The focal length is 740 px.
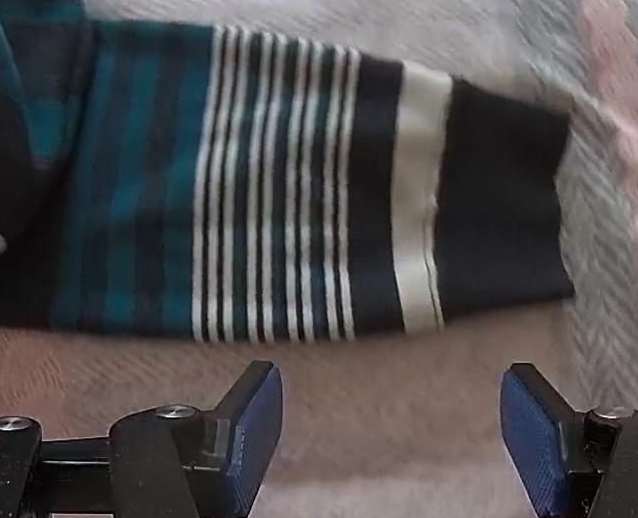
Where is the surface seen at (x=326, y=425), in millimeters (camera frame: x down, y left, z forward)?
(68, -2, 299)

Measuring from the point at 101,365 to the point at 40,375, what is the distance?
1.14 inches

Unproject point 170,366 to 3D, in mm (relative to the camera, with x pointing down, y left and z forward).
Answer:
(44, 61, 300)

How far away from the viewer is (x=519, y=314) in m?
0.31

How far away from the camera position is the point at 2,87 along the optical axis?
278 mm

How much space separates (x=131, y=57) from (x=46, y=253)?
0.10 meters

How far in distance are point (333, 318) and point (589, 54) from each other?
0.574ft

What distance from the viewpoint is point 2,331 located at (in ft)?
1.01

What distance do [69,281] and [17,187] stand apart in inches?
1.76

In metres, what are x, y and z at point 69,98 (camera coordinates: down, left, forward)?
(-0.070, 0.112, 0.315)

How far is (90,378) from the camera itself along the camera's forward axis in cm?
30.1

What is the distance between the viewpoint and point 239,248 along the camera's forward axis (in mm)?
302

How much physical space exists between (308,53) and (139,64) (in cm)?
7.7

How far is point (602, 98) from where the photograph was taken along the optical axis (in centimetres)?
32.5

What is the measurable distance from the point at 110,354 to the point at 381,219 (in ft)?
0.41

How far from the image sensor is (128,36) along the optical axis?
323 mm

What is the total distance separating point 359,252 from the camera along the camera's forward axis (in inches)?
11.98

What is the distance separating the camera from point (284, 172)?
307 mm
